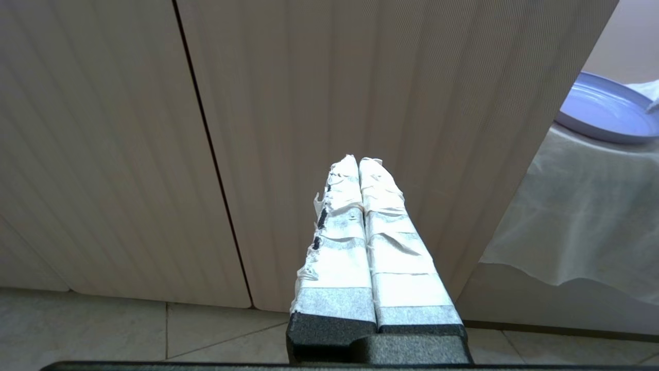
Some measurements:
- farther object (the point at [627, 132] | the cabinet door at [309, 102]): The point at [627, 132].
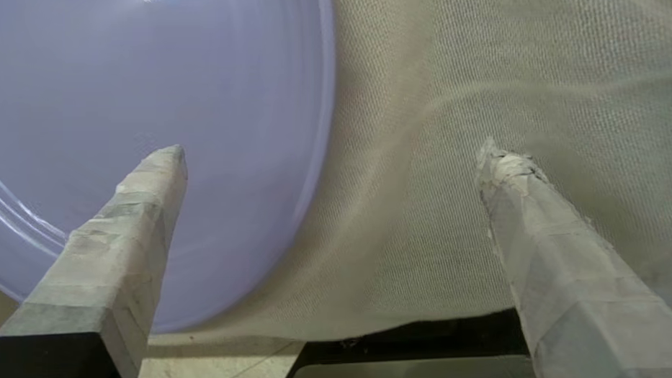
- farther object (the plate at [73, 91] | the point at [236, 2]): The plate at [73, 91].
